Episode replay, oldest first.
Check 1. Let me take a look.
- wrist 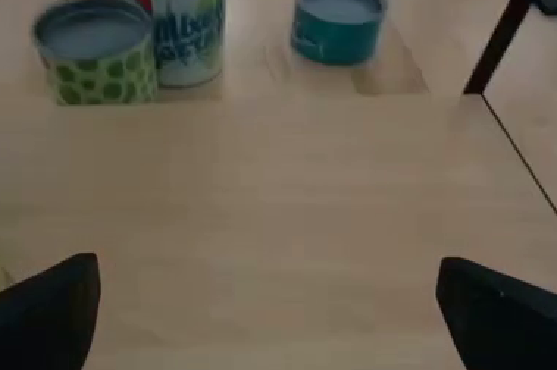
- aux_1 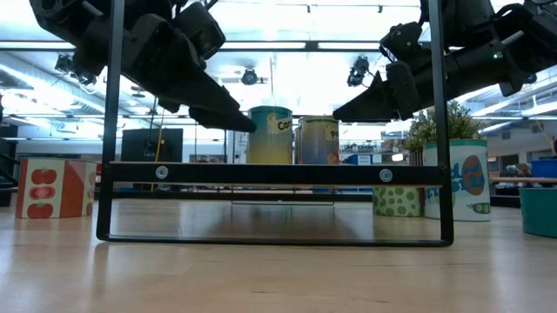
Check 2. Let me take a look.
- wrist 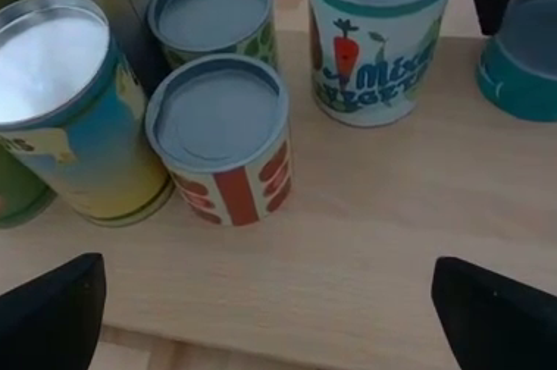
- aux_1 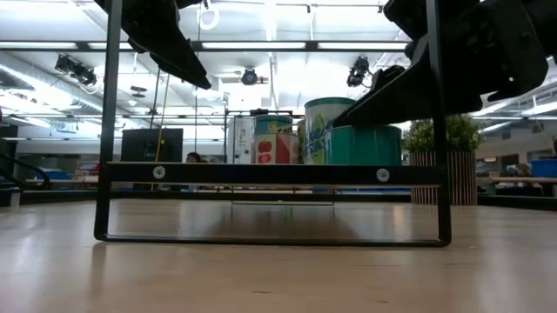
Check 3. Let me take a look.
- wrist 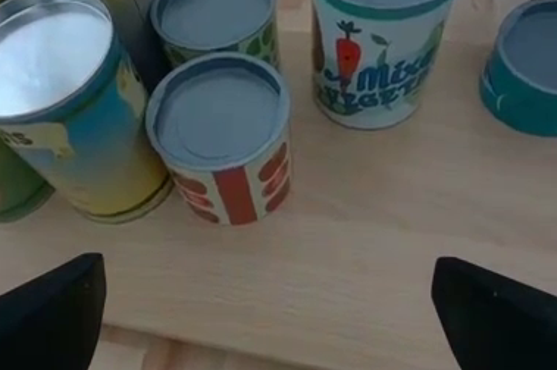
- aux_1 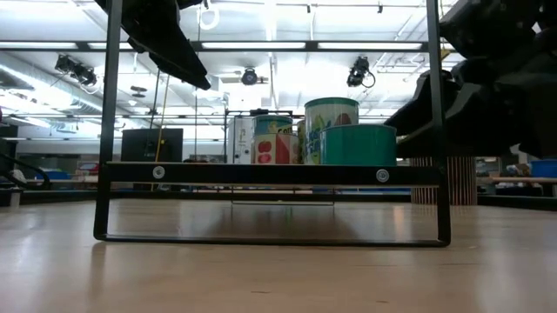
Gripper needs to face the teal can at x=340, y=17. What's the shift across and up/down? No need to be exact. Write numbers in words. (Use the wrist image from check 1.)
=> six centimetres to the right, then six centimetres up
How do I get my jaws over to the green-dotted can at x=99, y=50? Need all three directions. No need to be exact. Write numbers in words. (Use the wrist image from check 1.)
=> nine centimetres to the left, then four centimetres up, then eighteen centimetres forward
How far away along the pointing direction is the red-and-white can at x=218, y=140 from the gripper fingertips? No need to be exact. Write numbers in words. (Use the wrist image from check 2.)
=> eleven centimetres
